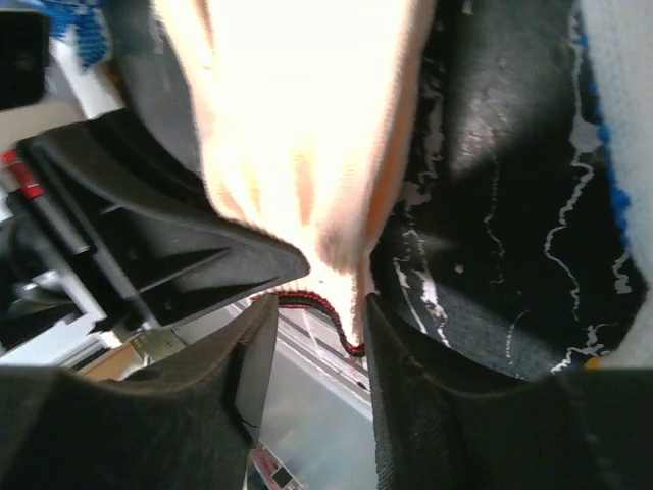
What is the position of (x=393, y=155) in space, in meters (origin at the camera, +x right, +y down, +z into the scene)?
(0.019, -0.027, 0.117)

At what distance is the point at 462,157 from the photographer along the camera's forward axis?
0.112 m

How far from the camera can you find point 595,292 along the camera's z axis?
0.103 metres

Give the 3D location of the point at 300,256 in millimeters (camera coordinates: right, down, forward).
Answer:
(-11, 3, 171)

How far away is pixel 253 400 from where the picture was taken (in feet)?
0.353

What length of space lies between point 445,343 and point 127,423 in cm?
13.9

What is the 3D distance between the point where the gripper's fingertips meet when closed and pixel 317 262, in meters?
0.019

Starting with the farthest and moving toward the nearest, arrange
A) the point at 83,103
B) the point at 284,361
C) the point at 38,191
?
the point at 83,103
the point at 284,361
the point at 38,191

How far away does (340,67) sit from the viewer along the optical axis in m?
0.108

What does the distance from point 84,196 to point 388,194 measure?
131mm

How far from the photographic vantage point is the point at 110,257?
0.175 metres

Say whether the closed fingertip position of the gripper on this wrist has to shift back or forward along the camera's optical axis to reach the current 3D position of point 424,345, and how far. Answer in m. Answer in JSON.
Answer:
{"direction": "back", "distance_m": 0.055}

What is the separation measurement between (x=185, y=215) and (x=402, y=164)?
0.097 metres

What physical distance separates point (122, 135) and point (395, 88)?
0.474ft

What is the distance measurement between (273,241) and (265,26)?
0.083 m

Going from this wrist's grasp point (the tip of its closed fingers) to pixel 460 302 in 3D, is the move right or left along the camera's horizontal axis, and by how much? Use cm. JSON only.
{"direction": "right", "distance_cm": 5.0}

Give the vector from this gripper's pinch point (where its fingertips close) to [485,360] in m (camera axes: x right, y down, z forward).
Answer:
(0.062, 0.022, 0.001)

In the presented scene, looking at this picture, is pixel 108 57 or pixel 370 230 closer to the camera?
pixel 370 230

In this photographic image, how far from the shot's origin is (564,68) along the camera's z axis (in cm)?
8.2

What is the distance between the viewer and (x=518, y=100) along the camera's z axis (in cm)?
9.2

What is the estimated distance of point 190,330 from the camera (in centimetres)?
70.0

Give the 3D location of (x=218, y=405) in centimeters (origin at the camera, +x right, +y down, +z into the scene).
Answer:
(-2.0, 2.8, 7.2)

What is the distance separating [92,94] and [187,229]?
0.868ft

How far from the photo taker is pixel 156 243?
0.605 feet

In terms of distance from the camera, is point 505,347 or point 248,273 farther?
point 248,273

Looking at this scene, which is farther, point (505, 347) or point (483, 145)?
point (505, 347)

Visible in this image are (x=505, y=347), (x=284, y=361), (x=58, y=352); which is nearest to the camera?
(x=505, y=347)
